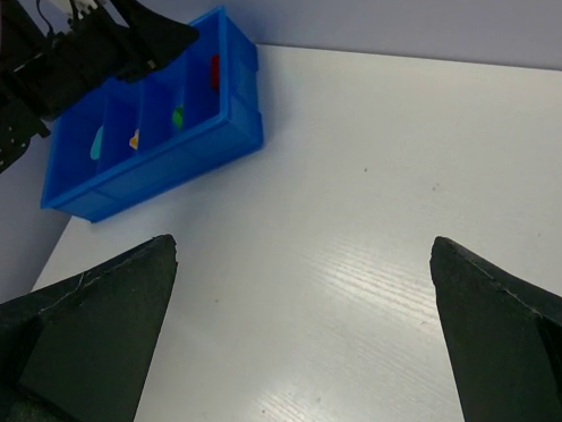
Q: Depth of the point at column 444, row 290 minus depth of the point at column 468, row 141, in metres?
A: -0.293 m
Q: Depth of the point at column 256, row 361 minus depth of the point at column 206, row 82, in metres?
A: -0.186 m
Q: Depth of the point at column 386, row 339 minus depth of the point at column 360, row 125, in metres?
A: -0.099 m
